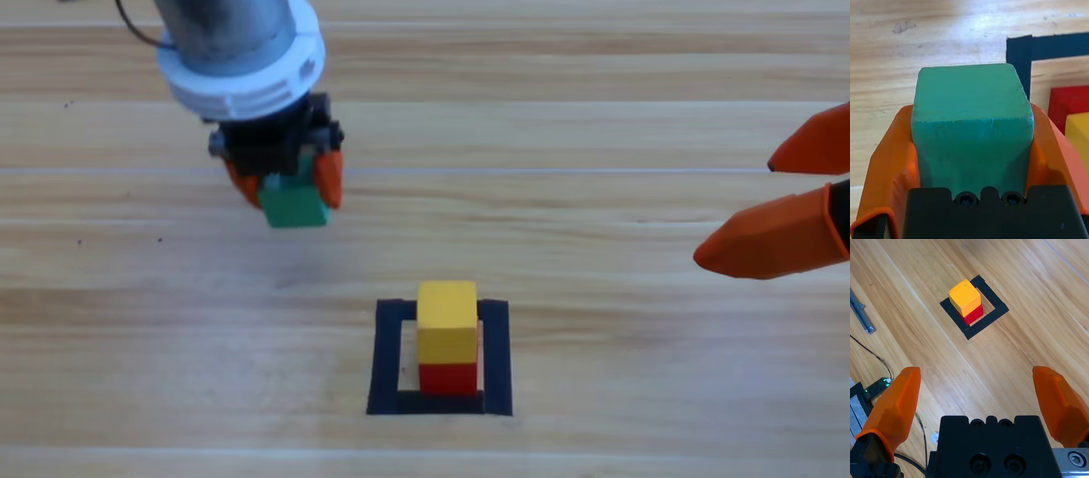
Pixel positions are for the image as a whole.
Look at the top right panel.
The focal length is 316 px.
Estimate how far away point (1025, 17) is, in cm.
23.4
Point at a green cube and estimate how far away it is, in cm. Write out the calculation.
Position in the image: (971, 123)
Opposite edges: (912, 133), (1034, 127)
Size in pixels = sqrt((1034 - 912)^2 + (133 - 127)^2) = 122 px
True size: about 4.1 cm
Depth = focal length * true size / size in pixels = 316 * 4.1 / 122 = 10.6 cm
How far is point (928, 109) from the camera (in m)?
0.110
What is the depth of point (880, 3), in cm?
22.1
